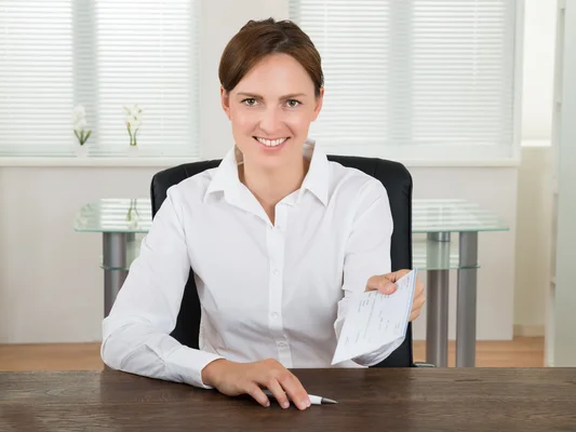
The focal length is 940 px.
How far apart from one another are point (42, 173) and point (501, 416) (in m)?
3.54

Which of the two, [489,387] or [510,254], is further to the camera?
[510,254]

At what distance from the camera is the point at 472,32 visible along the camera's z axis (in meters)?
4.61

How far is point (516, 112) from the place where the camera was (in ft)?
15.2

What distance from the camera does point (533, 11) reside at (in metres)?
4.76

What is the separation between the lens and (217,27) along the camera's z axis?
4365 mm

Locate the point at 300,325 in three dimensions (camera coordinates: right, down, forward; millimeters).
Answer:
(27, 231, 1982)

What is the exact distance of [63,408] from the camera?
139 cm

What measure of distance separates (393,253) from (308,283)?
0.23 meters

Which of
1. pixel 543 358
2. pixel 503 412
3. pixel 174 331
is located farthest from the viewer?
pixel 543 358

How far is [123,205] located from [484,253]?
6.71 ft

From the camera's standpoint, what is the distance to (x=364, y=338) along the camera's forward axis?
1.45 m

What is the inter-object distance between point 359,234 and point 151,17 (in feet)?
9.52

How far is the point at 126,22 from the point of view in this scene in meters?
4.56

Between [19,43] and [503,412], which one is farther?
[19,43]

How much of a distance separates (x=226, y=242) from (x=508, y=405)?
762 mm

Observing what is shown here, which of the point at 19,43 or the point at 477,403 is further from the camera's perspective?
the point at 19,43

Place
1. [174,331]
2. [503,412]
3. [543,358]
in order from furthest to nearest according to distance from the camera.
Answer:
[543,358] > [174,331] > [503,412]

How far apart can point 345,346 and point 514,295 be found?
356 centimetres

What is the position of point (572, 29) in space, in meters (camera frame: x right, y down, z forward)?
(1.07, -0.70, 3.56)

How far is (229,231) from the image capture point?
77.7 inches

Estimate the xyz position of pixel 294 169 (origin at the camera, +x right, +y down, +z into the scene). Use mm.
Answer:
(14, -99, 1993)

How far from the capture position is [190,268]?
202 centimetres
